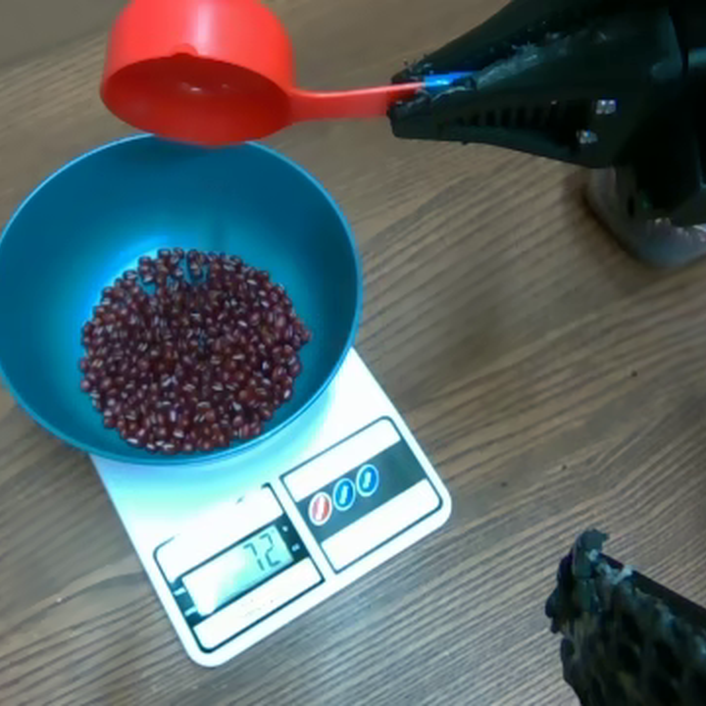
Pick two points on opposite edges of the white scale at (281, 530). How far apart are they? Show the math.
Physical span ≈ 15.2 cm
Edge pixels: (144, 567), (410, 434)
Apparent span = sqrt((410 - 144)^2 + (567 - 434)^2) = 297 px
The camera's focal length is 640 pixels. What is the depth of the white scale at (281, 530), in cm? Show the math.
Depth = focal length * physical span / apparent span = 640 * 15.2 / 297 = 32.8 cm
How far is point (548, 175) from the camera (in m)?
0.432
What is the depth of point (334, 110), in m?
0.208
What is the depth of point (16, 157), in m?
0.442
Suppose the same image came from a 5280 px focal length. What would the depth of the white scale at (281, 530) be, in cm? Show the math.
Depth = focal length * physical span / apparent span = 5280 * 15.2 / 297 = 270.2 cm
